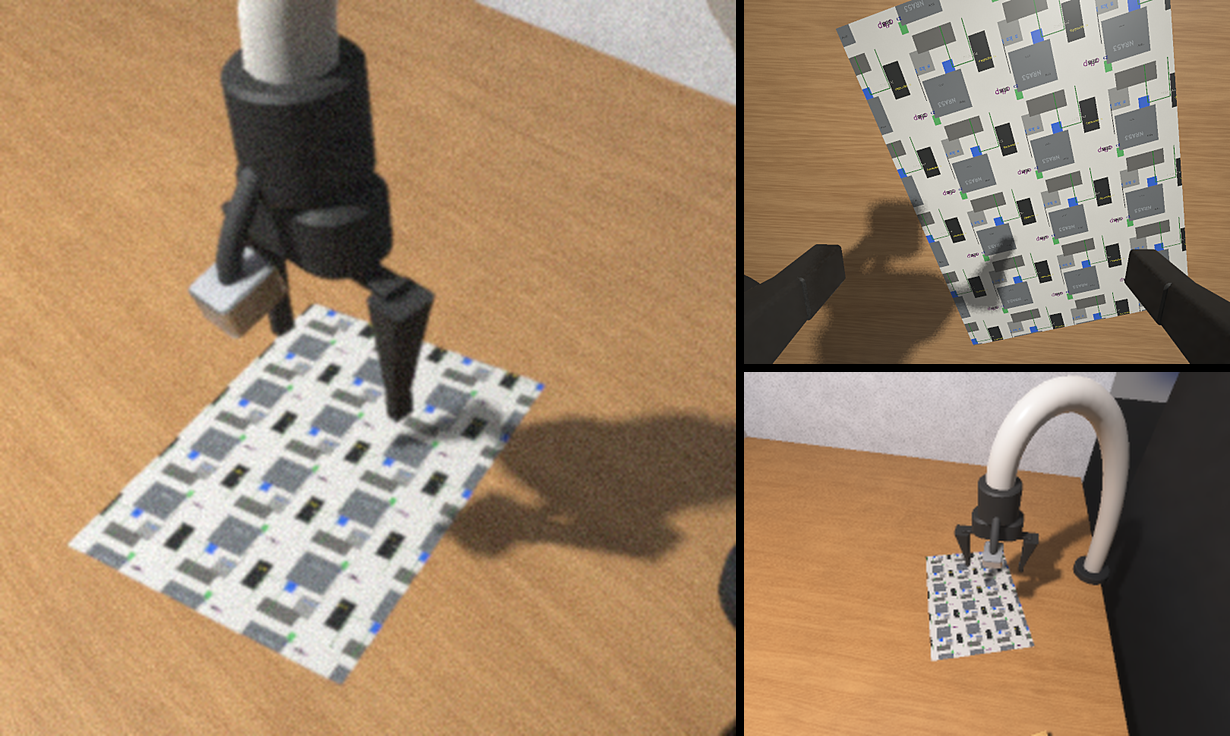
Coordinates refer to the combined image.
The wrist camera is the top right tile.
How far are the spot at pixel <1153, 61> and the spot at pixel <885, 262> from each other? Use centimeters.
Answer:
26.1 cm
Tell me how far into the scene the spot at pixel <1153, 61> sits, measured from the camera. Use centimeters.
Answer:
17.7 cm
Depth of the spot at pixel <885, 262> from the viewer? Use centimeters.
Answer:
23.7 cm
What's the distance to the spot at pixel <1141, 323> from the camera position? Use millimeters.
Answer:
255 mm
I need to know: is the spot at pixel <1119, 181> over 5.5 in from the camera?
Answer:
yep
